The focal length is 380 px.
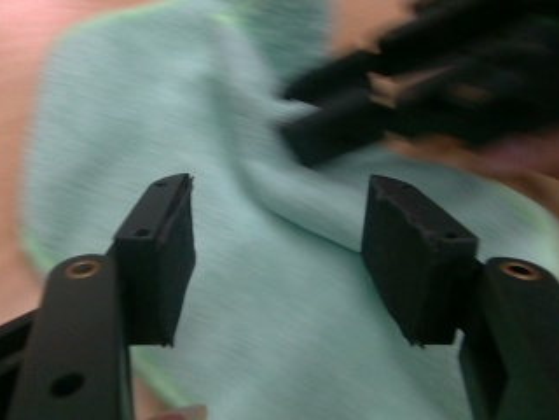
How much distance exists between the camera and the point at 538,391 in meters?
0.048

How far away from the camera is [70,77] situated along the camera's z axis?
0.505 feet

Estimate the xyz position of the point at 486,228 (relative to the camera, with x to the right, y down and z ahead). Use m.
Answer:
(0.069, 0.006, 0.132)

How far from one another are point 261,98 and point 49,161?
0.280ft

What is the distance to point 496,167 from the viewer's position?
12.2 centimetres

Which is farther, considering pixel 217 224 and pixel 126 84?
pixel 126 84

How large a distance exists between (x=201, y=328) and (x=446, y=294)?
0.245 ft

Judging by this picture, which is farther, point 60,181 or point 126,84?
point 126,84

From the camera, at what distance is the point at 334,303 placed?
0.429ft

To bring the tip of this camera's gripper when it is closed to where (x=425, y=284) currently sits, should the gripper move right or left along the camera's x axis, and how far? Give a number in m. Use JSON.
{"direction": "right", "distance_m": 0.024}

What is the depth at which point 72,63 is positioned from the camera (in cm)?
15.6

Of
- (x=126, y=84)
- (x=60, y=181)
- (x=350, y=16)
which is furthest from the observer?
(x=350, y=16)

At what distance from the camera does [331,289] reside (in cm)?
13.4

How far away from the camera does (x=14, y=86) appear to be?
0.161 m

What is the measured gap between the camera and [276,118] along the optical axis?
15.5cm

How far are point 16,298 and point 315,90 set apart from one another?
134 mm

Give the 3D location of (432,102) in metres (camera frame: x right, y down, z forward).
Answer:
(0.046, -0.032, 0.117)

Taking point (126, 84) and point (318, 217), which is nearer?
point (318, 217)

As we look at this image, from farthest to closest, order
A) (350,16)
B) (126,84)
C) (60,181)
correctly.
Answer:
(350,16) > (126,84) > (60,181)

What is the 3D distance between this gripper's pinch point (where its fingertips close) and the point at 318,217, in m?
0.026

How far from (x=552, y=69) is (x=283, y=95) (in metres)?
0.090

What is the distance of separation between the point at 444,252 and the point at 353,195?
0.073 metres

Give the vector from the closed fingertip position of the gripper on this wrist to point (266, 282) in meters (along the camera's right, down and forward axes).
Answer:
(-0.007, 0.019, 0.019)

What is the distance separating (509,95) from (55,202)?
0.470ft

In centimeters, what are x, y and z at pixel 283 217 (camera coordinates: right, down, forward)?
(0.1, 0.3, 14.5)

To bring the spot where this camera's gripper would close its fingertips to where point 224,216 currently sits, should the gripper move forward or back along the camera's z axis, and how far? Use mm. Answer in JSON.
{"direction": "forward", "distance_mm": 28}

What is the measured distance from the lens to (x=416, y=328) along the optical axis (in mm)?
75
